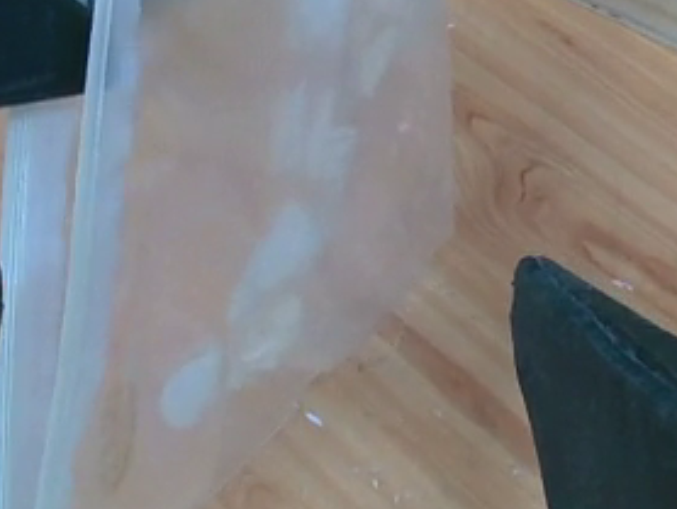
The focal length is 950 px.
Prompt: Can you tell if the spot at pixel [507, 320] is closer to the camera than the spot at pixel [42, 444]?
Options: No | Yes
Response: No

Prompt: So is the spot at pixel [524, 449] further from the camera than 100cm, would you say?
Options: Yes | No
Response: No

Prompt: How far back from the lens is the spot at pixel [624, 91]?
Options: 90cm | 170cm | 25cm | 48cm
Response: 48cm

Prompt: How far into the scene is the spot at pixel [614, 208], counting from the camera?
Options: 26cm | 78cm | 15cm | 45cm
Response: 45cm

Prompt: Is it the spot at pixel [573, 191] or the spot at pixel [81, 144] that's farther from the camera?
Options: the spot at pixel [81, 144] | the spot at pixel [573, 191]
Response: the spot at pixel [573, 191]

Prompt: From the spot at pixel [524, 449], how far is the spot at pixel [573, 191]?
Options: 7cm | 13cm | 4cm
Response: 13cm

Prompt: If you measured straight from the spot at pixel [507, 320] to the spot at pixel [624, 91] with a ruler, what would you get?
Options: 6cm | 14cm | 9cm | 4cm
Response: 14cm

